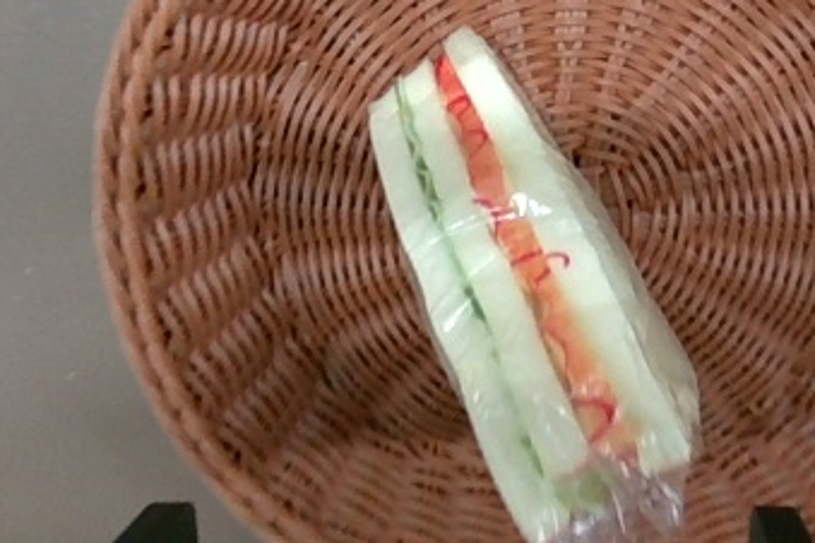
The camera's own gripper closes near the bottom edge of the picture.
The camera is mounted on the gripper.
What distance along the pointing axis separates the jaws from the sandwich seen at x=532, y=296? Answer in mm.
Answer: 84 mm.
